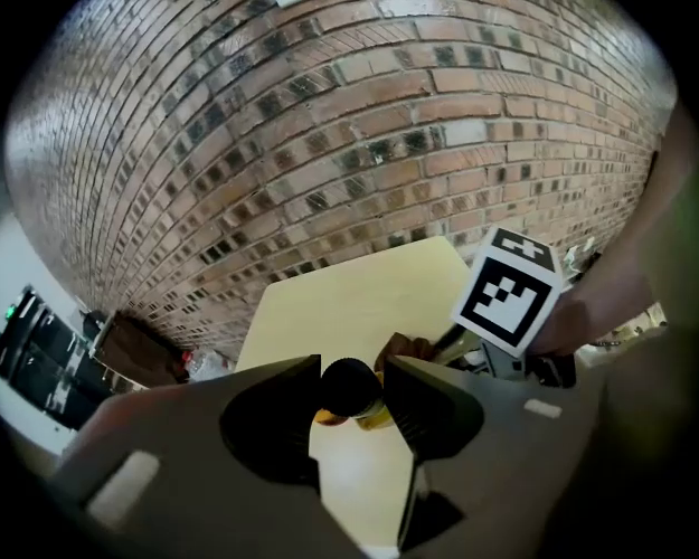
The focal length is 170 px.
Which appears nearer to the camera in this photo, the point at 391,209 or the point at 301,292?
the point at 391,209

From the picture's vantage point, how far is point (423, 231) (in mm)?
454

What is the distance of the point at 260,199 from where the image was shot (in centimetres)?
37.1

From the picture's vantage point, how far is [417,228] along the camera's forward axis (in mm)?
446

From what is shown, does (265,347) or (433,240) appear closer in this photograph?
(265,347)

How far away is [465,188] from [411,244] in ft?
0.708

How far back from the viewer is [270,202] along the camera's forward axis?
14.95 inches

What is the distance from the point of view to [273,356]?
0.364 m

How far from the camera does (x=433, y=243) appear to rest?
435mm

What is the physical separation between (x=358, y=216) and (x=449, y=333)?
1.105 ft

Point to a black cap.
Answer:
(350,389)

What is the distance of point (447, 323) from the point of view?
0.922ft

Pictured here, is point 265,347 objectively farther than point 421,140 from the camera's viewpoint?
Yes

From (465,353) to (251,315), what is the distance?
2.740 ft

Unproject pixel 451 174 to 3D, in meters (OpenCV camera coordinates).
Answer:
(0.250, -0.257, 0.337)

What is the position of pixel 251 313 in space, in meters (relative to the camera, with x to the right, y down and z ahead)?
(-0.457, 0.160, 0.714)

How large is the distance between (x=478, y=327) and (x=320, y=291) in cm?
39.6

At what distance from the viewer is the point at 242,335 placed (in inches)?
34.72
